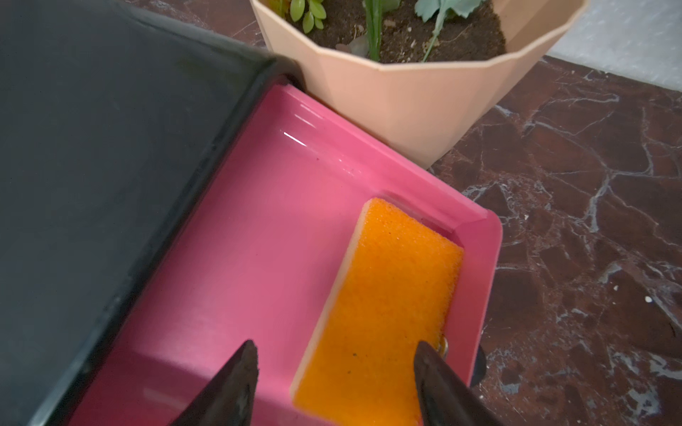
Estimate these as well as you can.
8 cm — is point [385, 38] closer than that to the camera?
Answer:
No
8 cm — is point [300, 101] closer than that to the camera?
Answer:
No
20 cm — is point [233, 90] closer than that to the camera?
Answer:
Yes
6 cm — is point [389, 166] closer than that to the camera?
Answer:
No
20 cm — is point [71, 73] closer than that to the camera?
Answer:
Yes
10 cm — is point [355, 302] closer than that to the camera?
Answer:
No
